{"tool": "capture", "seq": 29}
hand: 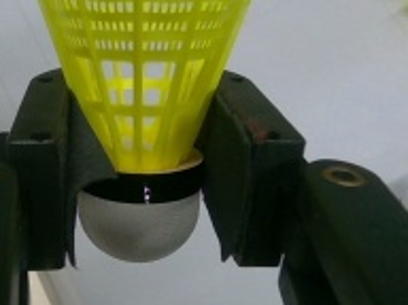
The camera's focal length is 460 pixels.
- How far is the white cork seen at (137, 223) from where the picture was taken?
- 9.6 centimeters
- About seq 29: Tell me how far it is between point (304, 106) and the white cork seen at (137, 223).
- 21.2 centimeters
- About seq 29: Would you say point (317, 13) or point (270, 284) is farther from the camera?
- point (317, 13)
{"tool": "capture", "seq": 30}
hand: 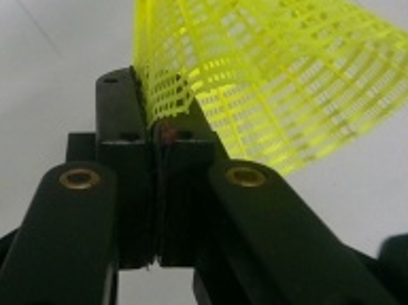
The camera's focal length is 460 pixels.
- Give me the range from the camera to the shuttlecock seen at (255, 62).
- 10.1 centimeters
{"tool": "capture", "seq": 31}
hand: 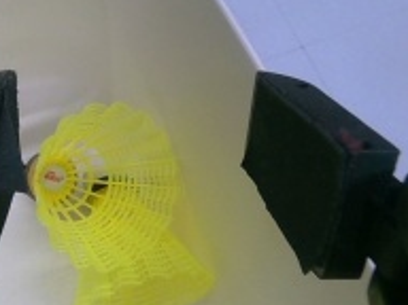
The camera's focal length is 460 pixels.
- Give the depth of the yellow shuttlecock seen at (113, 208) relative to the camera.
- 20.8 centimeters
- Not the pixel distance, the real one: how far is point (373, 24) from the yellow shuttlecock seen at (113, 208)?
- 22.5 centimeters
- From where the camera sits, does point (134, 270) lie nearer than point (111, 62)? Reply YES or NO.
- YES
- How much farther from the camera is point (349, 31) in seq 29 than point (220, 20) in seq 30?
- 21.3 centimeters
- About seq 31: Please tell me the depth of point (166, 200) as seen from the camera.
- 20.9 centimeters
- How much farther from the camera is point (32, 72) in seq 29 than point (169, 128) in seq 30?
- 16.8 centimeters
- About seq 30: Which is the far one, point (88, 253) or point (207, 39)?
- point (207, 39)
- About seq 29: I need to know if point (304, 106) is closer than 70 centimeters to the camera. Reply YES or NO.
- YES
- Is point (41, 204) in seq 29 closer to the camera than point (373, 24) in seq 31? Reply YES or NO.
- YES
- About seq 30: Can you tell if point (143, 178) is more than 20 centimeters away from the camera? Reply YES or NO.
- NO
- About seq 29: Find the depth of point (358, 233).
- 6.9 centimeters
